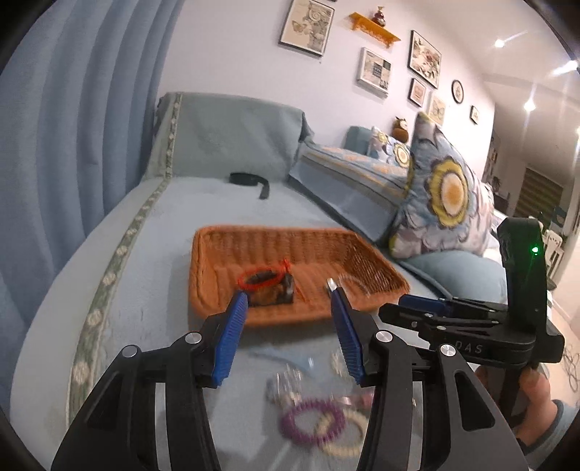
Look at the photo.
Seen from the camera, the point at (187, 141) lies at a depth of 928 millimeters.
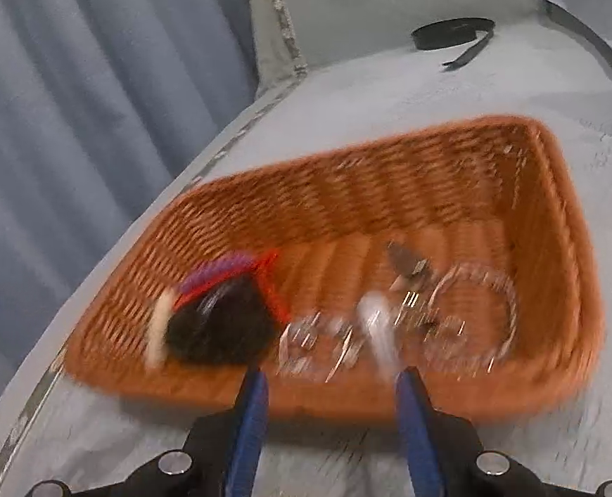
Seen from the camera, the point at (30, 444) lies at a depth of 290 millimeters.
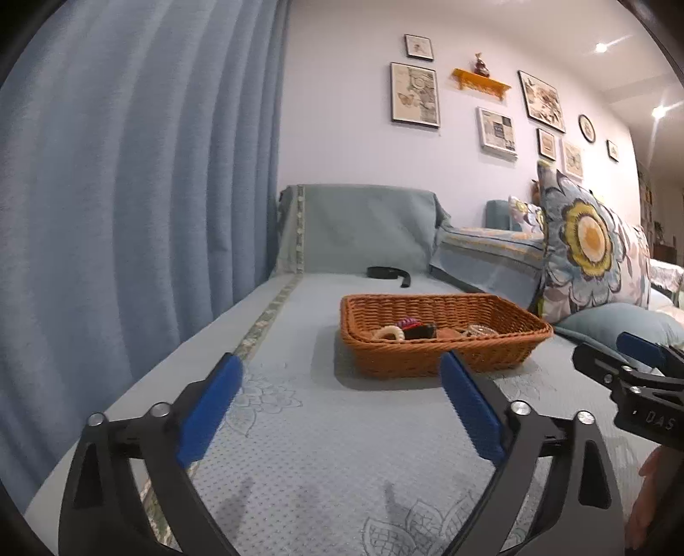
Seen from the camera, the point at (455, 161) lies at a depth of 1360 millimeters.
